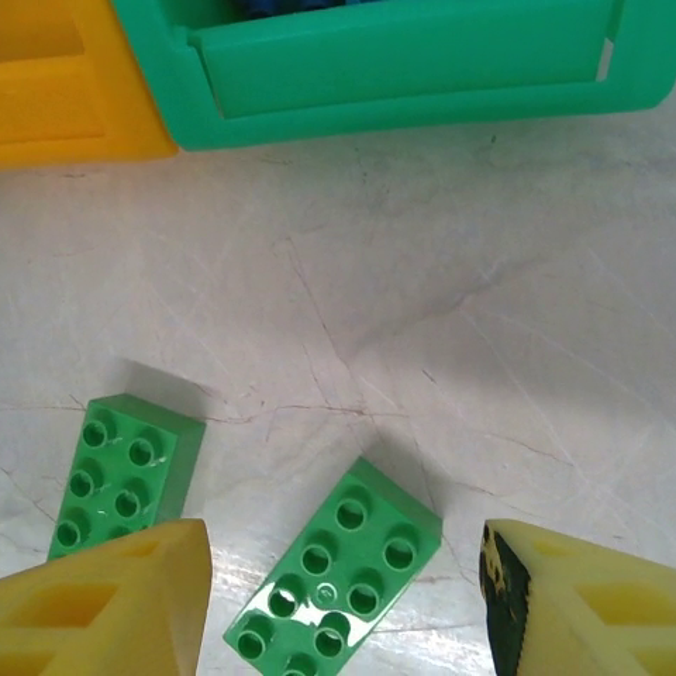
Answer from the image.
The orange bin at pixel (6, 83) is out of line with the gripper, and to fix that it must be moved in the image to the right.
Since the green lego at pixel (372, 535) won't move, the orange bin at pixel (6, 83) must go to the right in the image to meet it.
In image terms, the vertical direction the green lego at pixel (372, 535) must move to reach the orange bin at pixel (6, 83) is up.
